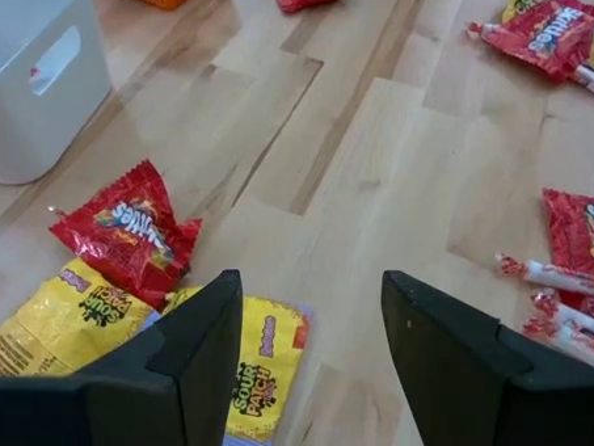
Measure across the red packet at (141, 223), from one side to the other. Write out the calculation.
Actual span ≈ 6.0 cm
Edge pixels: (100, 271), (167, 194)
Span in the image = √((167 - 100)² + (271 - 194)²) = 102 px
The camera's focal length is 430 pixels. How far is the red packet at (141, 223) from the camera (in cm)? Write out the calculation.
Distance from the camera = focal length × actual span / span in the image = 430 × 6.0 / 102 = 25.3 cm
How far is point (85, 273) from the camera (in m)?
0.228
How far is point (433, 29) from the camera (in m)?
0.389
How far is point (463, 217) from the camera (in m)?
0.269
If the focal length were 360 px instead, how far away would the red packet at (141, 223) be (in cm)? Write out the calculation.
Distance from the camera = focal length × actual span / span in the image = 360 × 6.0 / 102 = 21.2 cm
